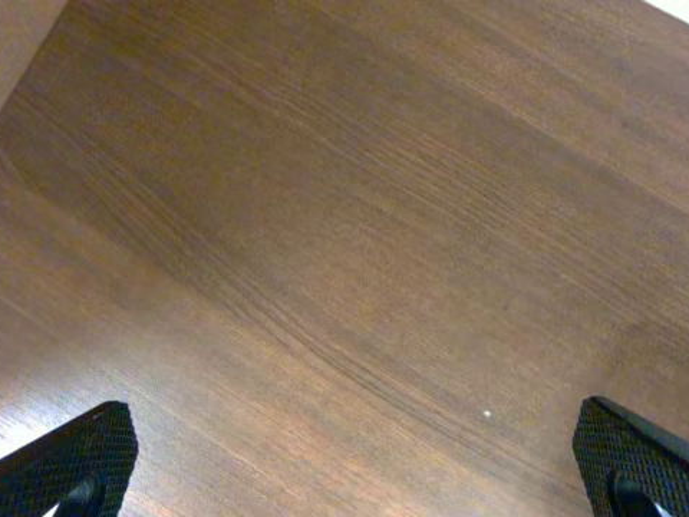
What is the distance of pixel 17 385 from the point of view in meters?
0.423

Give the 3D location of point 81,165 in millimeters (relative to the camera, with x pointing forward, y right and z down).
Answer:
(436, -243, -86)

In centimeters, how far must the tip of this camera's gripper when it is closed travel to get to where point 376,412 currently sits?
31.6

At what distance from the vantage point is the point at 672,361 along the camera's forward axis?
0.378 meters

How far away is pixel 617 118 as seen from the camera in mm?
398

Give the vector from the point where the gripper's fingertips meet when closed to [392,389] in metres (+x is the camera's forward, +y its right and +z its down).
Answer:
(0.300, 0.039, 0.078)

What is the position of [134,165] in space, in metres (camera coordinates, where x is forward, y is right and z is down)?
(0.432, -0.192, -0.085)

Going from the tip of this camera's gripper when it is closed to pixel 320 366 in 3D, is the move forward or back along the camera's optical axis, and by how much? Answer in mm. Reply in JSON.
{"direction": "forward", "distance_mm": 307}

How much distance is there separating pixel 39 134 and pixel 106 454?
457 mm

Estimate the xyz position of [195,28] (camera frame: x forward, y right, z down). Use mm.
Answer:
(438, -139, -216)

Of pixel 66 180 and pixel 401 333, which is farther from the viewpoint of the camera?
pixel 66 180

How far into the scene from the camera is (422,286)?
0.400 meters

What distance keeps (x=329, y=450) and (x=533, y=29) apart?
411 millimetres

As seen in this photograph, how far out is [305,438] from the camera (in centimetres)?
39.8

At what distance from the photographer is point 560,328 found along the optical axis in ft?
1.272

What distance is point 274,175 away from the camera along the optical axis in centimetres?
42.0

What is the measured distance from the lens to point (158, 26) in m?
0.442

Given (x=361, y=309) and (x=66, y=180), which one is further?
(x=66, y=180)

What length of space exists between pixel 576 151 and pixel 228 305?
13.08 inches

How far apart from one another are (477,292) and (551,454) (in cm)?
14.8

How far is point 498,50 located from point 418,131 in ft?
0.338

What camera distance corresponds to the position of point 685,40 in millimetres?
397

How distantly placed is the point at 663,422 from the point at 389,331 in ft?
0.786

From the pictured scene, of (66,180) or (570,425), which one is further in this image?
(66,180)

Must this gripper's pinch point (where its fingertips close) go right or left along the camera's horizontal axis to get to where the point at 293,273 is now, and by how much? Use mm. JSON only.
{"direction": "left", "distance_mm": 46}
